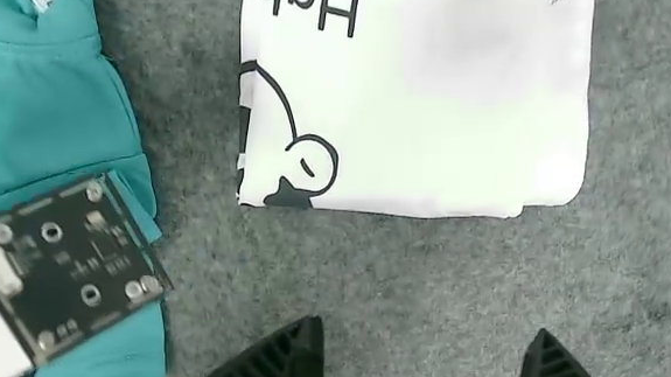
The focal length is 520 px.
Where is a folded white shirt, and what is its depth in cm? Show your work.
Position in the image: (441, 85)
Opposite edges: (238, 92), (587, 92)
Size in the image = 587 - 238 = 349 px
Real size: about 15.8 cm
Distance = focal length * real size / size in the image = 520 * 15.8 / 349 = 23.5 cm
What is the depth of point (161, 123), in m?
0.245
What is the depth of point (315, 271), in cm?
26.5
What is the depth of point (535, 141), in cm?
24.0
